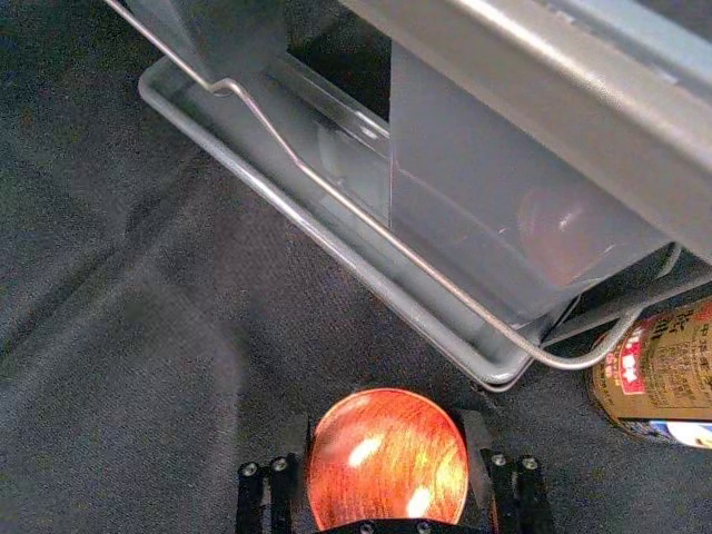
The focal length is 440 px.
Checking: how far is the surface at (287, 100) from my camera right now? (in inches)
9.2 inches
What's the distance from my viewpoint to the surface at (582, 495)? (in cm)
17.4 centimeters
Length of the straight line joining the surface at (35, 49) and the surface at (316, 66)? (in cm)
17.3 centimeters
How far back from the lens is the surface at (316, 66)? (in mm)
248 millimeters
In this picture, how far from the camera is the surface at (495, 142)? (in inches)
3.0 inches
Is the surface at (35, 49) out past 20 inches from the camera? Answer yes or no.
No
